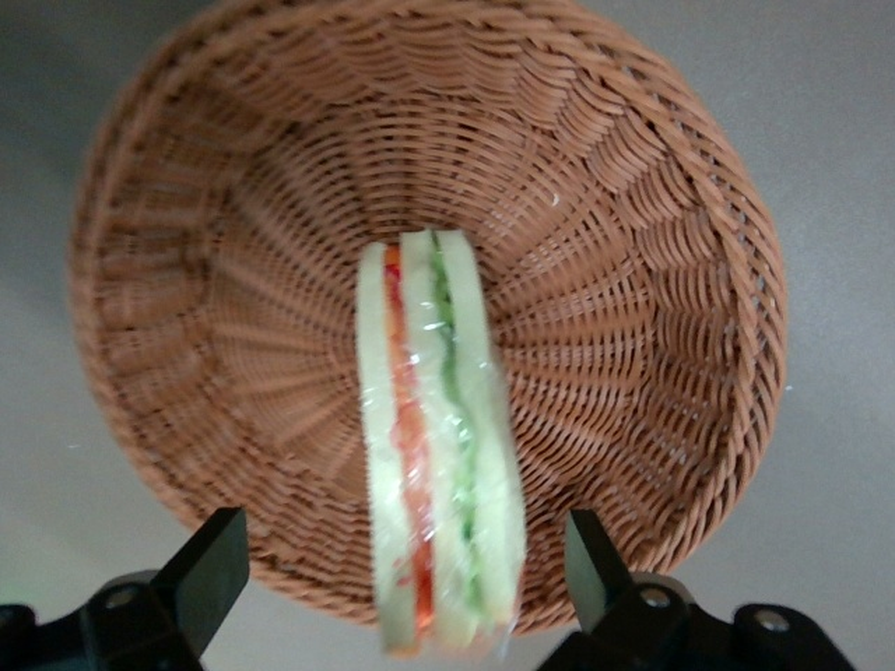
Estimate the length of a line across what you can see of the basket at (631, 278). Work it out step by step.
Actual span ≈ 28.4 cm
Edges: (74, 317), (785, 317)
Span in the image = 785 - 74 = 711 px
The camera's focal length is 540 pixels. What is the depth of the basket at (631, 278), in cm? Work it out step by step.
Depth = focal length * actual span / span in the image = 540 * 28.4 / 711 = 21.6 cm
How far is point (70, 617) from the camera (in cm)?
10.5
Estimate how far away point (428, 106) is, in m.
0.219
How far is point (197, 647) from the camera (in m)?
0.120
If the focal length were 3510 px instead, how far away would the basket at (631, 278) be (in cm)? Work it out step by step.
Depth = focal length * actual span / span in the image = 3510 * 28.4 / 711 = 140.2 cm
